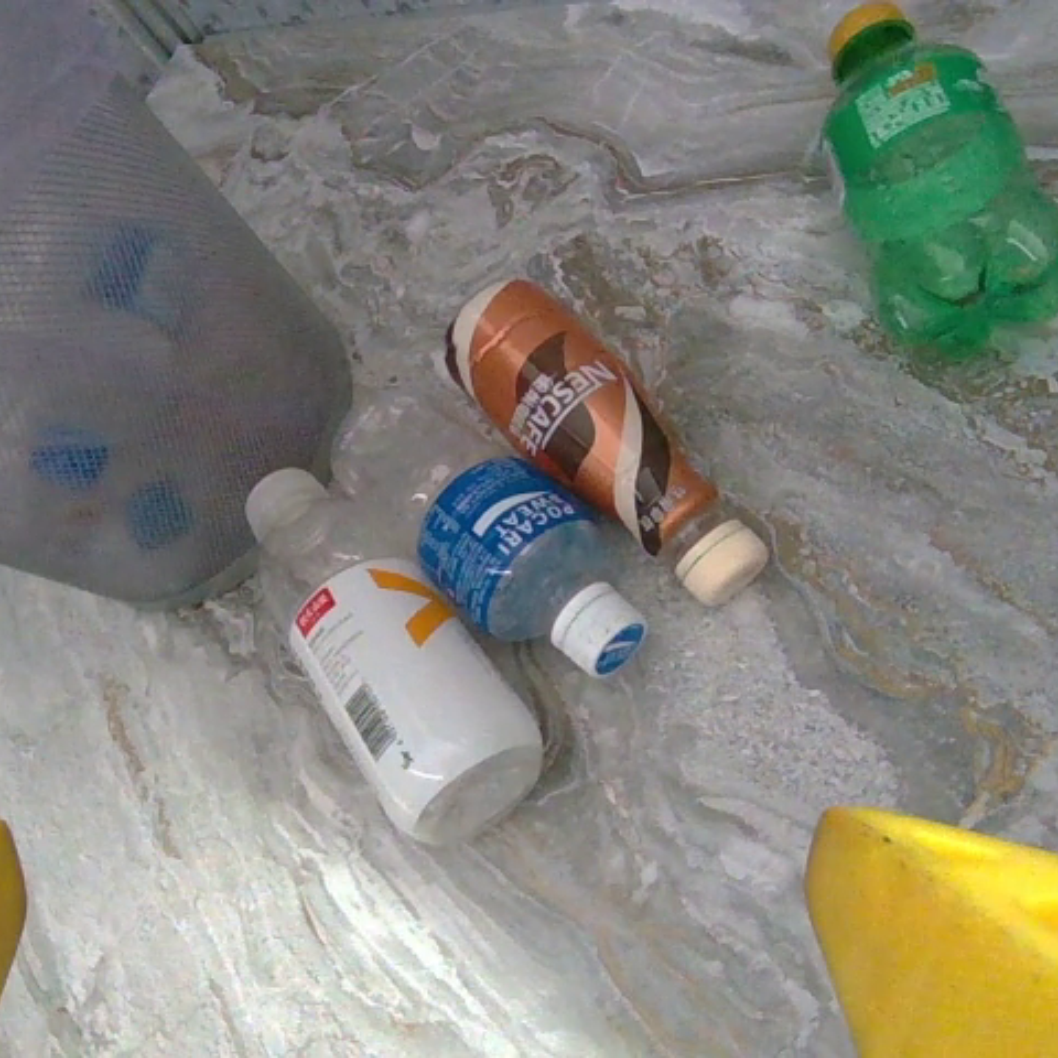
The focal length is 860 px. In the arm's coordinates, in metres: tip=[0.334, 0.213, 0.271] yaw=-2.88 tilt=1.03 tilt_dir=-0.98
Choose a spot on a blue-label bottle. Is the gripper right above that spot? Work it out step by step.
Blue-label bottle: at (525, 552)
Spot straight below the gripper: (769, 947)
Error right in the image: about -0.050 m
Error up in the image: about 0.134 m
Image right, in the arm's axes = (cos(yaw), sin(yaw)) = (cos(-2.88), sin(-2.88)) = (-0.966, -0.259)
Image up, in the arm's axes = (-sin(yaw), cos(yaw)) = (0.259, -0.966)
Move = error right * image right + error up * image up = -0.050 * (-0.966, -0.259) + 0.134 * (0.259, -0.966) = (0.083, -0.116) m
Target = tip + move = (0.334, 0.213) + (0.083, -0.116) = (0.417, 0.097) m
Length of the move = sqrt(0.083^2 + (-0.116)^2) = 0.143 m
Lined up (within 0.02 m)? 0.143 >= 0.02, so no
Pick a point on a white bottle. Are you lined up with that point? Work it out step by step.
White bottle: at (404, 684)
Spot straight below the gripper: (769, 947)
Error right in the image: about -0.100 m
Error up in the image: about 0.090 m
Image right, in the arm's axes = (cos(yaw), sin(yaw)) = (cos(-2.88), sin(-2.88)) = (-0.966, -0.259)
Image up, in the arm's axes = (-sin(yaw), cos(yaw)) = (0.259, -0.966)
Move = error right * image right + error up * image up = -0.100 * (-0.966, -0.259) + 0.090 * (0.259, -0.966) = (0.120, -0.061) m
Target = tip + move = (0.334, 0.213) + (0.120, -0.061) = (0.454, 0.152) m
Length of the move = sqrt(0.120^2 + (-0.061)^2) = 0.135 m
Lined up (within 0.02 m)? 0.135 >= 0.02, so no
